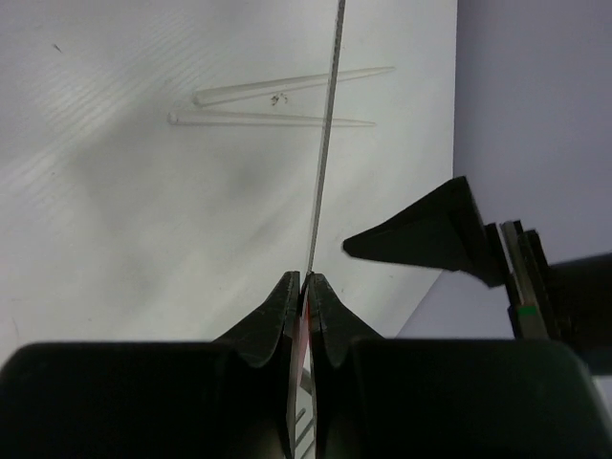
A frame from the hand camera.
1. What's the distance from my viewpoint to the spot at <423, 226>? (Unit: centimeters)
20.4 cm
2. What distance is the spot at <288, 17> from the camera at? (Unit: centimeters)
26.0 cm
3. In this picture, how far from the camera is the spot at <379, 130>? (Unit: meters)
0.401 m
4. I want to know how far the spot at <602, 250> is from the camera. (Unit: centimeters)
59.2 cm
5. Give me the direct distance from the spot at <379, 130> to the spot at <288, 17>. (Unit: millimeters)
173 mm
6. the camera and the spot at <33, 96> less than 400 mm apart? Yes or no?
Yes
